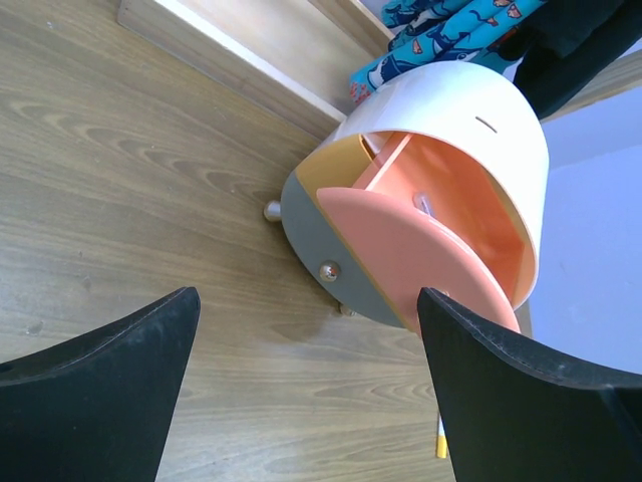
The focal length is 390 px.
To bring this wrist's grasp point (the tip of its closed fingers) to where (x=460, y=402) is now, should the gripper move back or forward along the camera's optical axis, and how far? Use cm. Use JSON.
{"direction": "back", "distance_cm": 4.3}

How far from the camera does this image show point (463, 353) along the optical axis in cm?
10.3

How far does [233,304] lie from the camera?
397 mm

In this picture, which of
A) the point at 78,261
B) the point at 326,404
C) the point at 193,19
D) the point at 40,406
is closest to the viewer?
the point at 40,406

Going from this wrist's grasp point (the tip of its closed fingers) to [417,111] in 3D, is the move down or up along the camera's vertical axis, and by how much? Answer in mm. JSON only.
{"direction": "up", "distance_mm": 126}

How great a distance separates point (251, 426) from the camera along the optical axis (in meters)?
0.384

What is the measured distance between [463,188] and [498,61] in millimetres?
158

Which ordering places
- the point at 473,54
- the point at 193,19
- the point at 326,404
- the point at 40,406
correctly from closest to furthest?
the point at 40,406 → the point at 193,19 → the point at 473,54 → the point at 326,404

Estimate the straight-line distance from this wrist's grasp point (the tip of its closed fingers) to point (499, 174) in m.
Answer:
0.208

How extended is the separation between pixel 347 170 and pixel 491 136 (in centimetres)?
11.7

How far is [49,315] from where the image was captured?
290 mm

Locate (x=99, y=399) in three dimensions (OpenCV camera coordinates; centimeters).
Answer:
(-4.9, 3.4, 8.5)

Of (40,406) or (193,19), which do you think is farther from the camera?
(193,19)

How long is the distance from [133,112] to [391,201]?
271 millimetres

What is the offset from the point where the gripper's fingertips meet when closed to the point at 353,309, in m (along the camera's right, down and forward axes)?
(0.041, 0.055, 0.308)

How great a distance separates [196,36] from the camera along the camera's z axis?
383 mm

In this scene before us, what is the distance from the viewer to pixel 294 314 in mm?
449

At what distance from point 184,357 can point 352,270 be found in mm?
280

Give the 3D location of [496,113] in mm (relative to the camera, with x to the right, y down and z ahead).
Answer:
(147, -112, 332)

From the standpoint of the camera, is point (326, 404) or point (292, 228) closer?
point (292, 228)

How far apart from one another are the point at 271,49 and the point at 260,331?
35.4 centimetres

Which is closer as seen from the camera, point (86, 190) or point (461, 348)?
point (461, 348)

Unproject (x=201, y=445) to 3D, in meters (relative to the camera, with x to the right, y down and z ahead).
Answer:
(-0.109, 0.178, 0.347)

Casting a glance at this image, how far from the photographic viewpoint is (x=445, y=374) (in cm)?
11.8

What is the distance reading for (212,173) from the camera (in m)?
0.412

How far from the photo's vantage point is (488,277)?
0.797ft

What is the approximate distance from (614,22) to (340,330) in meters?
0.416
